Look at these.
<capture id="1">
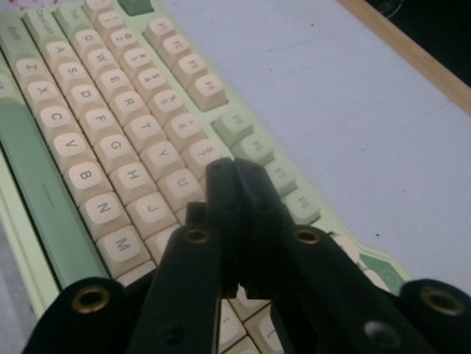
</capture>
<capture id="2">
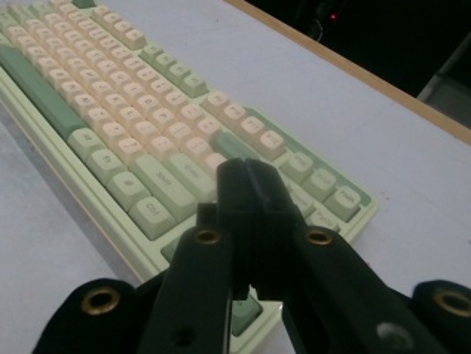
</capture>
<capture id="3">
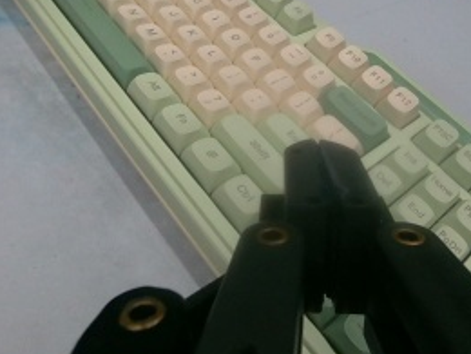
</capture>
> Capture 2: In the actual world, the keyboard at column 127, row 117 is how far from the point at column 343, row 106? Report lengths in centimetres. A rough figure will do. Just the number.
26
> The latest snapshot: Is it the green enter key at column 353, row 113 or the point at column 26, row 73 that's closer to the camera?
green enter key at column 353, row 113
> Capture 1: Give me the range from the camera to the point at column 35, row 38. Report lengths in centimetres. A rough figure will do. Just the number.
18
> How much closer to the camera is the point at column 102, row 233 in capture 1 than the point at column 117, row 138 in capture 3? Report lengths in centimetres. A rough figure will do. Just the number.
7
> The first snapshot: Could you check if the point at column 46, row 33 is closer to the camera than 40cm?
Yes
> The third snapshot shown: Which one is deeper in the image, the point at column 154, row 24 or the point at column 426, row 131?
point at column 154, row 24
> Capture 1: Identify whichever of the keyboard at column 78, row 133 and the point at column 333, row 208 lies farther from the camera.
point at column 333, row 208
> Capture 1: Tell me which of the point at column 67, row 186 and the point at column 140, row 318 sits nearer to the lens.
point at column 140, row 318
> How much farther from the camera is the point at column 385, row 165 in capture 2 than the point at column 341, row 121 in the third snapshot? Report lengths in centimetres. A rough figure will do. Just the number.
13
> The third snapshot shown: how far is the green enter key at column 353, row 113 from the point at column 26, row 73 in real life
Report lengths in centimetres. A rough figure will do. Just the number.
17
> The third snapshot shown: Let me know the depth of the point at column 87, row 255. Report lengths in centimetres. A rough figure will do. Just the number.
17
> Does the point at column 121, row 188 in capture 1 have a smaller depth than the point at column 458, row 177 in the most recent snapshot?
Yes
